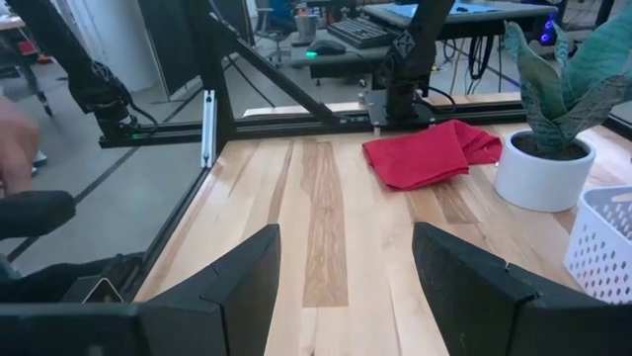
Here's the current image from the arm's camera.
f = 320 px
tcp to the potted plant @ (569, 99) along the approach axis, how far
approx. 0.281 metres
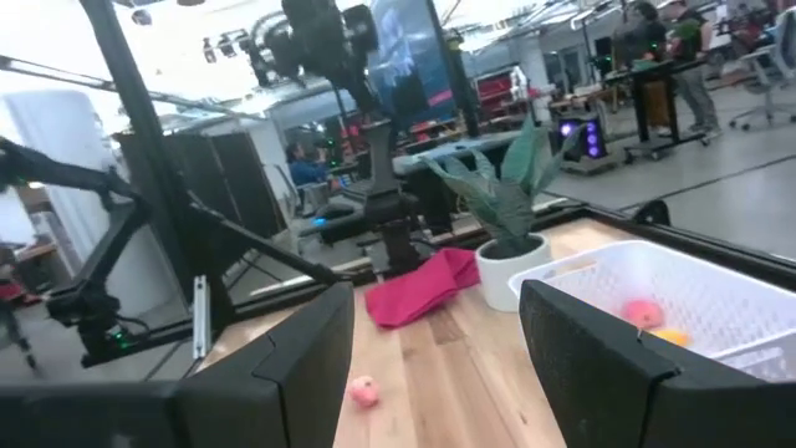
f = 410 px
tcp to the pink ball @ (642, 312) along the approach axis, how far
approx. 0.258 metres
